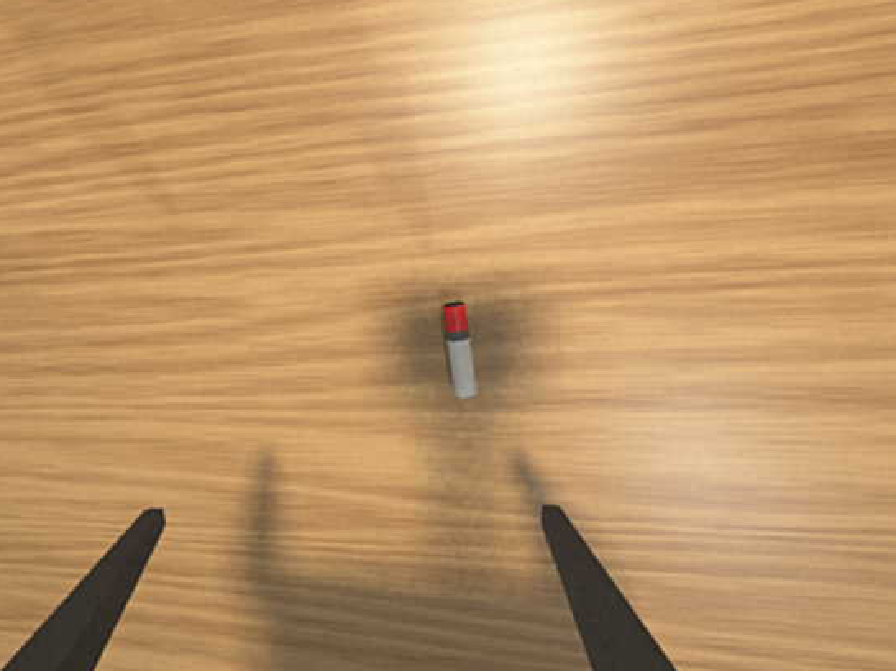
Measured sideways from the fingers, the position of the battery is 4 centimeters right.
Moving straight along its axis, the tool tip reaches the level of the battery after 10 centimeters.
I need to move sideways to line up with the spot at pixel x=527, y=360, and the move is 7 centimeters right.
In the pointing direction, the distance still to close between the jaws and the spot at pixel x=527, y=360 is 10 centimeters.
